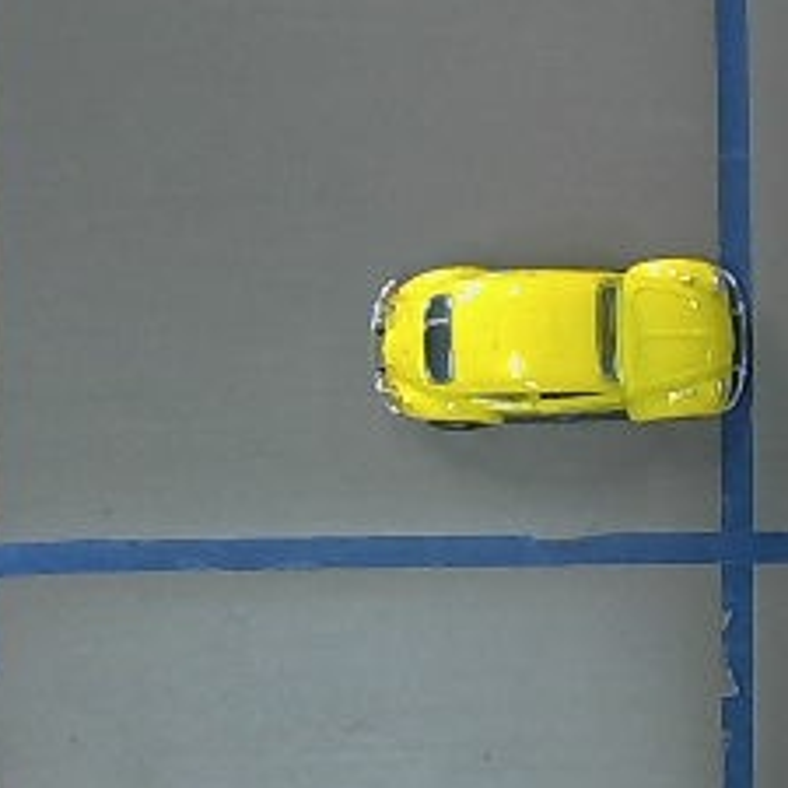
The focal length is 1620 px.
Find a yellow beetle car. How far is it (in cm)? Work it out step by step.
Location: (478, 348)
Endpoints: (377, 349), (748, 337)
Size in pixels = sqrt((748 - 377)^2 + (349 - 337)^2) = 371 px
Physical size: about 11.2 cm
Distance from the camera = focal length * physical size / size in pixels = 1620 * 11.2 / 371 = 48.9 cm
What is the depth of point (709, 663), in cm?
50.7
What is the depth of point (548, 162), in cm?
50.5
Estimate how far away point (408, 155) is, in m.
0.51
